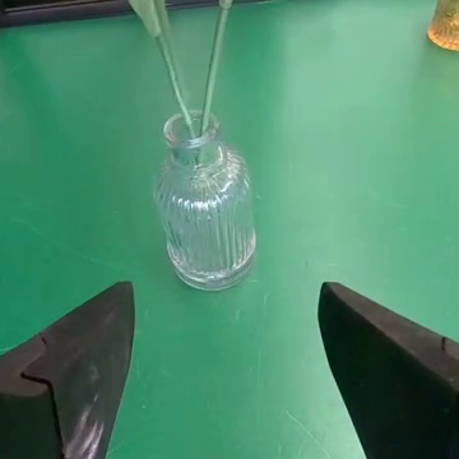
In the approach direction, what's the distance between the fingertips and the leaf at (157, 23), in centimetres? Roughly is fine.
12 cm.
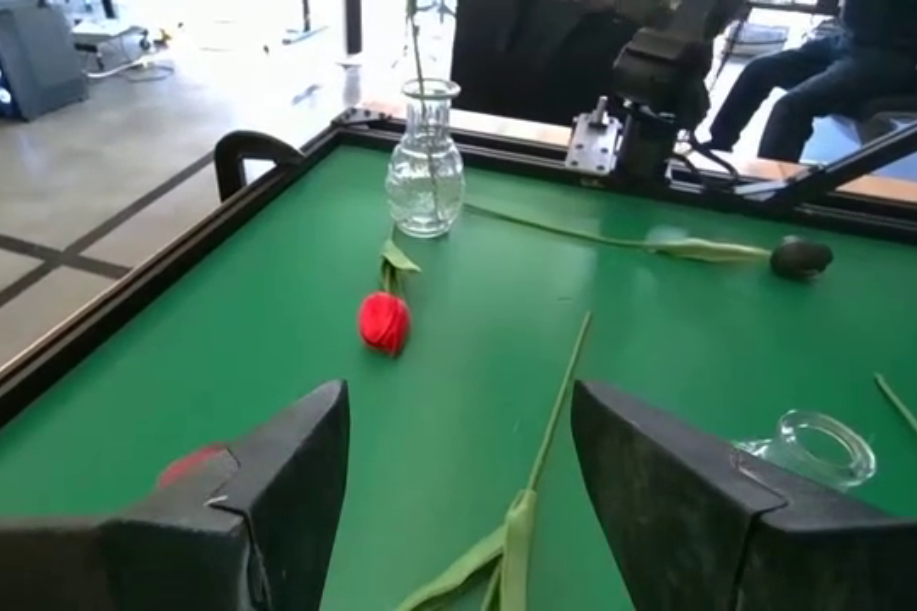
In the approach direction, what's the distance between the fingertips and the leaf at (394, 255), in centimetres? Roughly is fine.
35 cm.
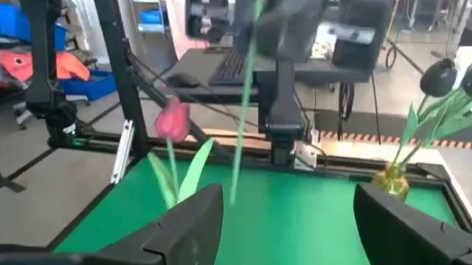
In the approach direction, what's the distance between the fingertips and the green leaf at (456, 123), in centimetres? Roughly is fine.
29 cm.
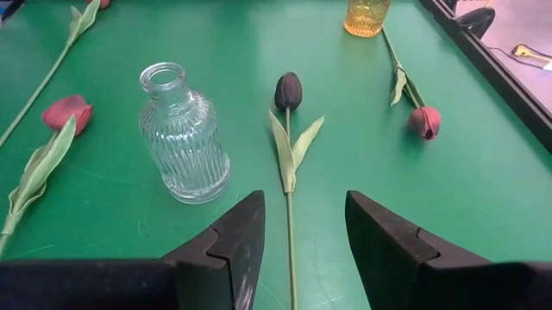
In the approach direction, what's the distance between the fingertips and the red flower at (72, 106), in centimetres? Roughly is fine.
20 cm.
